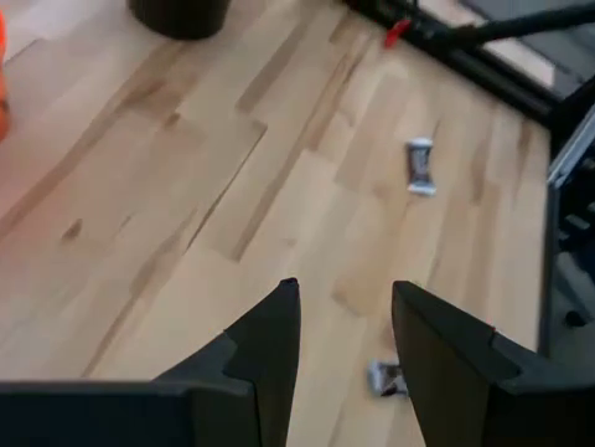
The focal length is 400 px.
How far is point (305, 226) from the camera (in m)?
0.395
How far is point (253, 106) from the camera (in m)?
0.441
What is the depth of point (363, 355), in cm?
35.7
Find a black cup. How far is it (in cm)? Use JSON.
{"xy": [185, 19], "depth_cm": 42.2}
